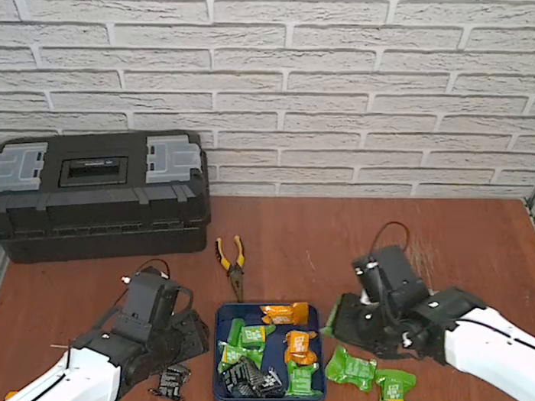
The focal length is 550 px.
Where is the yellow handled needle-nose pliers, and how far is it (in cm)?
(235, 271), 110.3 cm
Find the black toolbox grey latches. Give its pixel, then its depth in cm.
(47, 196), 98.8 cm
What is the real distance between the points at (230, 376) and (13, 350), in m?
0.404
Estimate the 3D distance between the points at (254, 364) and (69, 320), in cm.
35.8
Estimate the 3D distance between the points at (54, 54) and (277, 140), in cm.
45.6
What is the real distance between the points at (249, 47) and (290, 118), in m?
0.174
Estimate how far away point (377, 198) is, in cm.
124.9
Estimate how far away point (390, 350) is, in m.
0.794
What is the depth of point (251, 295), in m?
1.066
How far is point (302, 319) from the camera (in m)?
1.002
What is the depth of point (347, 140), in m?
1.158
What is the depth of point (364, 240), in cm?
116.2
